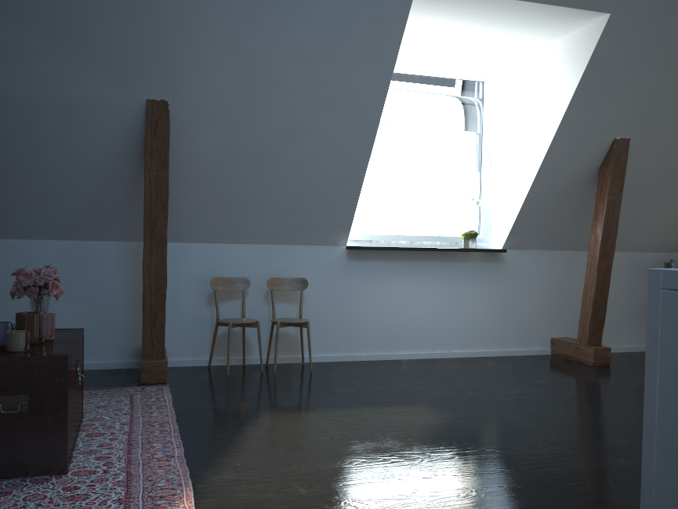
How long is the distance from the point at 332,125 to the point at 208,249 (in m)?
1.39

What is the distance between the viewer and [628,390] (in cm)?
470

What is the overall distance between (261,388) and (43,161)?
2080 millimetres

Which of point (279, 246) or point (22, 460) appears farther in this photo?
point (279, 246)

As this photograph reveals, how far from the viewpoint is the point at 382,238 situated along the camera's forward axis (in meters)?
6.01

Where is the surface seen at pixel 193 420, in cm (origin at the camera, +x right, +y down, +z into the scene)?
(-78, 89, 375)

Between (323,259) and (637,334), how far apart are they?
3191mm

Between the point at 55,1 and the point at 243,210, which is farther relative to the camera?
the point at 243,210

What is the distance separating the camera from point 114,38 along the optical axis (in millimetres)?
4207

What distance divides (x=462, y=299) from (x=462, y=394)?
164cm

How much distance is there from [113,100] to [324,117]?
1.39m

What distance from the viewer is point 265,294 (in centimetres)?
554

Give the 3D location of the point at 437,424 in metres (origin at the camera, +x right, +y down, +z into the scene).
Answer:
(0.53, 0.92, 3.73)

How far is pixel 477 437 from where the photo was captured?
350 centimetres

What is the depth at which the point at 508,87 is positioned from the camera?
607 centimetres

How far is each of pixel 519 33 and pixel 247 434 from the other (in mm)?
3613

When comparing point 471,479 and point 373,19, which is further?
point 373,19

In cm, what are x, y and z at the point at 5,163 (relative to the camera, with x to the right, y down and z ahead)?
(-218, -59, 462)

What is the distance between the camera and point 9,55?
4153mm

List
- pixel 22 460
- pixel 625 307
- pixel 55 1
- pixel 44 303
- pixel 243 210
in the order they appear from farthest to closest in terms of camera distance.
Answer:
1. pixel 625 307
2. pixel 243 210
3. pixel 55 1
4. pixel 44 303
5. pixel 22 460

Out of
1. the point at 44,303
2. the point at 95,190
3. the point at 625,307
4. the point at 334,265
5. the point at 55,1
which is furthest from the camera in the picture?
the point at 625,307

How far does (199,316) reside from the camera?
5.40 meters

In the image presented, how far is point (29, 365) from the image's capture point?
111 inches
